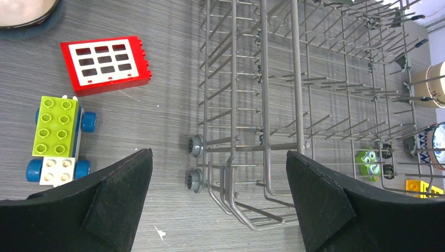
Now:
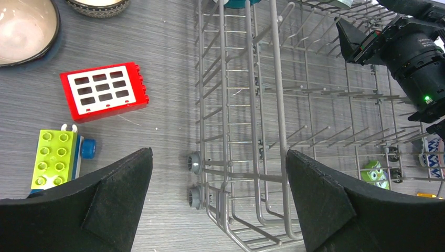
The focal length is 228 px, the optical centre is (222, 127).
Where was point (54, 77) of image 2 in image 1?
[53, 48]
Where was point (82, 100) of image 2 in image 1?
[84, 71]
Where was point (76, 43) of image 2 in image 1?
[77, 15]
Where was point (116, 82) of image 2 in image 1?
[118, 55]
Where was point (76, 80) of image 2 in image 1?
[77, 51]
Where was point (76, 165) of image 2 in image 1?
[77, 138]
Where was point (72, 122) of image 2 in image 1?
[72, 94]
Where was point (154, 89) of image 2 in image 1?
[155, 66]
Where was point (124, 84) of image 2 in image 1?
[126, 57]
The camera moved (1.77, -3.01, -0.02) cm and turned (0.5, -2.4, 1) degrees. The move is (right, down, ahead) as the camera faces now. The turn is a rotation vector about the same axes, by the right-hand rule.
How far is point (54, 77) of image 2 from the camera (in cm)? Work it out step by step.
Match in image 1: (53, 48)
Lens distortion: small
Without the rotation = (53, 48) rotated by (-0.5, 2.4, -1) degrees = (67, 55)
Shift in y = 55 - 77 = -22 px
Pixels from centre = 55 - 127 = -72 px
Depth = (focal length * move down - pixels from centre * move ahead) / shift = (228 * (-3.01) - (-72) * (-0.02)) / (-22) = (-686.28 - 1.44) / (-22) = -687.72 / (-22) = 31.3 cm
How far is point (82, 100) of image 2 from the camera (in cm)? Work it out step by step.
Match in image 1: (84, 71)
Lens distortion: small
Without the rotation = (84, 71) rotated by (-0.5, 2.4, -1) degrees = (96, 77)
Shift in y = 77 - 100 = -23 px
Pixels from centre = 77 - 127 = -50 px
Depth = (focal length * move down - pixels from centre * move ahead) / shift = (228 * (-3.01) - (-50) * (-0.02)) / (-23) = (-686.28 - 1) / (-23) = -687.28 / (-23) = 29.9 cm
